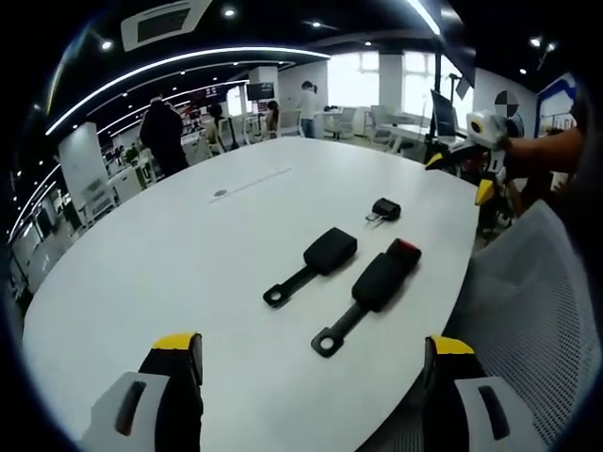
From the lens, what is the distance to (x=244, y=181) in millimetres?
562

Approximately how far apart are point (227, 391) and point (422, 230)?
41.1 cm

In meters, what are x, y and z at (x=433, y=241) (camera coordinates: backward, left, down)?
(-0.327, -0.233, 0.003)

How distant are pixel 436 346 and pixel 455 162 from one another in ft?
1.153

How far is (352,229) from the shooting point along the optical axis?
359 millimetres

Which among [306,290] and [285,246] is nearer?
[306,290]

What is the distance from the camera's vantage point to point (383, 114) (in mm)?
3079

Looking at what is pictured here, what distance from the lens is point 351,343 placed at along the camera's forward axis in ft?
0.672

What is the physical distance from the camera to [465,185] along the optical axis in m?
0.536

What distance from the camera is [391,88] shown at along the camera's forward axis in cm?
326.1

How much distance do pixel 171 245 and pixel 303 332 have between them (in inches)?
12.94

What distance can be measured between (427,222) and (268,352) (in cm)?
37.9

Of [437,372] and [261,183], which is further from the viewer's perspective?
[261,183]

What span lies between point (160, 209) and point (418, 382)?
70.8 cm

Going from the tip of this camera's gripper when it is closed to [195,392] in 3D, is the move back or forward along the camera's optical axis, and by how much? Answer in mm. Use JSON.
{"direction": "back", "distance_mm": 60}

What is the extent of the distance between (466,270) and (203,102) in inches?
260.48

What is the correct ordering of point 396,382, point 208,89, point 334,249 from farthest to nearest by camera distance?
point 208,89
point 334,249
point 396,382

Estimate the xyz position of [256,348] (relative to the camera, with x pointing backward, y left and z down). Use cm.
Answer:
(-20.3, 6.2, 12.7)

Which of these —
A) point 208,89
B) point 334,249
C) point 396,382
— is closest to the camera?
point 396,382

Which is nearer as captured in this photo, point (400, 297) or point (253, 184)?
point (400, 297)

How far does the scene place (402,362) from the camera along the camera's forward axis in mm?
178

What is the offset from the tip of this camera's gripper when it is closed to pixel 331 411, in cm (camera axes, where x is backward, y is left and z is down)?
(-2.9, -1.7, 11.4)

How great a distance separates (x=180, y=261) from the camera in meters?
0.314

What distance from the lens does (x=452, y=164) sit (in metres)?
0.286

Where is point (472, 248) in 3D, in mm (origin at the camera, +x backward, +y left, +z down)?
(-308, -329, 16)

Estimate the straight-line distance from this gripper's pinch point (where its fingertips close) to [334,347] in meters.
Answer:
0.107

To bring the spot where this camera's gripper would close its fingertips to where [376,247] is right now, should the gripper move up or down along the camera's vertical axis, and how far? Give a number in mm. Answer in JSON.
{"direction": "up", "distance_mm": 47}
